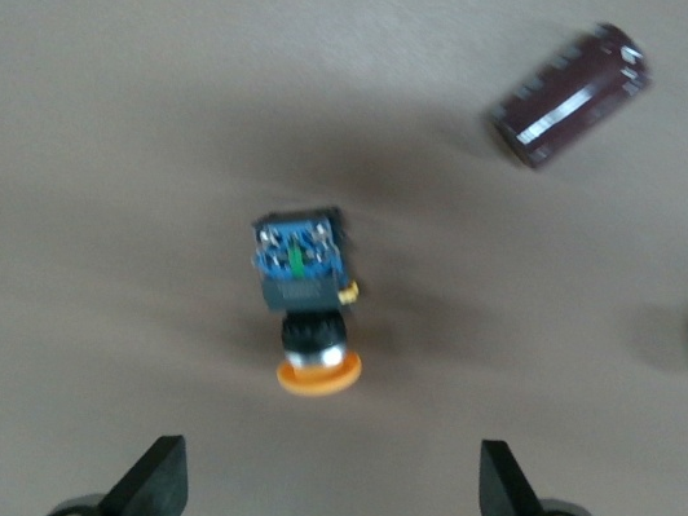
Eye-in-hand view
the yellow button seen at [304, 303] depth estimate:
21.3 centimeters
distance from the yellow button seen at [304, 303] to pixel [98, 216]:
11.0 centimeters
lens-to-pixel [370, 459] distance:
26.9 centimeters
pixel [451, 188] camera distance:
21.7 centimeters
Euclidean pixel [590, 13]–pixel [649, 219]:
8.9 centimeters
